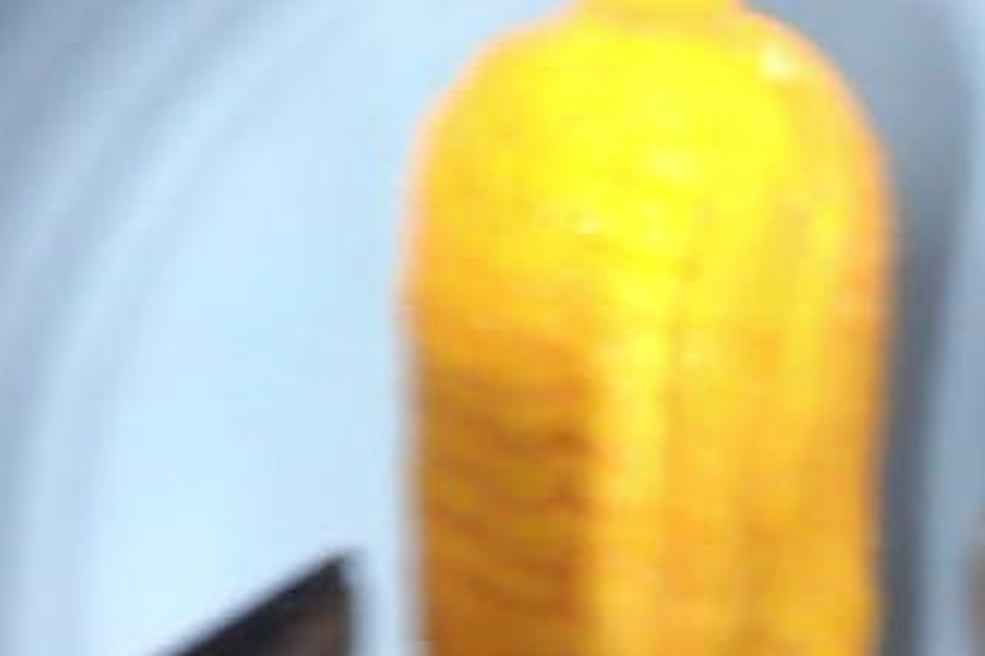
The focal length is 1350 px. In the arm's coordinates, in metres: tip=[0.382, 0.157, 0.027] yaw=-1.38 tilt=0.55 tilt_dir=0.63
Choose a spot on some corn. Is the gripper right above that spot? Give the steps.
Corn: at (645, 292)
Spot straight below the gripper: (678, 585)
Gap right in the image ≈ 0.004 m
Gap up in the image ≈ 0.025 m
Image right, in the arm's axes = (cos(yaw), sin(yaw)) = (cos(-1.38), sin(-1.38)) = (0.190, -0.982)
Image up, in the arm's axes = (-sin(yaw), cos(yaw)) = (0.982, 0.190)
Move = gap right × image right + gap up × image up = 0.004 × (0.190, -0.982) + 0.025 × (0.982, 0.190) = (0.025, 0.001) m
Goal = tip + move = (0.382, 0.157) + (0.025, 0.001) = (0.407, 0.158) m
Distance to move = √(0.025² + 0.001²) = 0.025 m
Lined up (within 0.02 m)? 0.025 ≥ 0.02, so no
